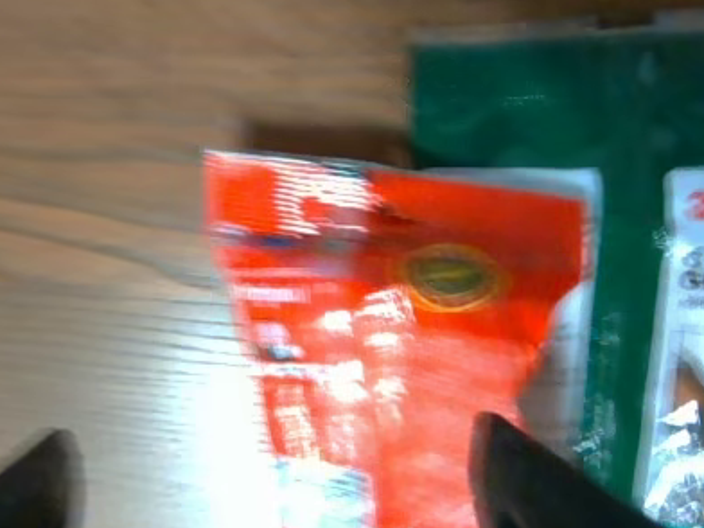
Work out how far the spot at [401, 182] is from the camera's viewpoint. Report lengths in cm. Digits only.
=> 18
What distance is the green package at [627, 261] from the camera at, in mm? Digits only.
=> 190
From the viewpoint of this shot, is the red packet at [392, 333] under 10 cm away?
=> no
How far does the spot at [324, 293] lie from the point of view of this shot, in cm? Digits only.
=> 17
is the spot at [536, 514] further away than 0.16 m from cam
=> no
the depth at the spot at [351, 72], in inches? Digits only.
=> 8
